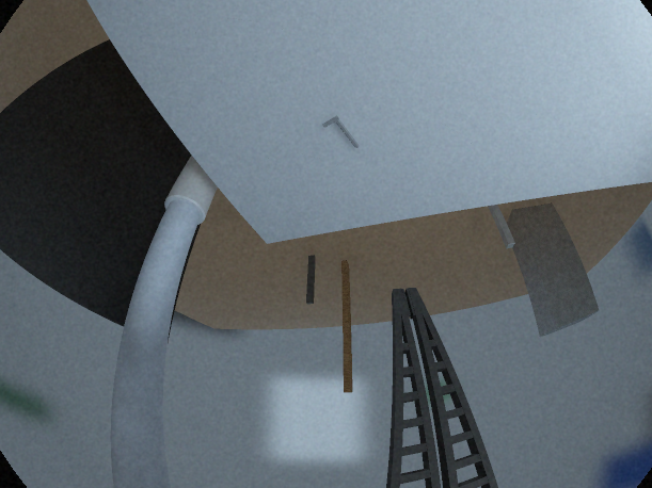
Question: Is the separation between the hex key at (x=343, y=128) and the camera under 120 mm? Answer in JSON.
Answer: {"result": false}

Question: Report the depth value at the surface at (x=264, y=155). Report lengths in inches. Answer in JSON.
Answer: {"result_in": 13.4}

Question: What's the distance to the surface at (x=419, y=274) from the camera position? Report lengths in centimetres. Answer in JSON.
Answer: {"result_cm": 273.1}

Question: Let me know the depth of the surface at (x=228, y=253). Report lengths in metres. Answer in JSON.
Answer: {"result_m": 2.382}

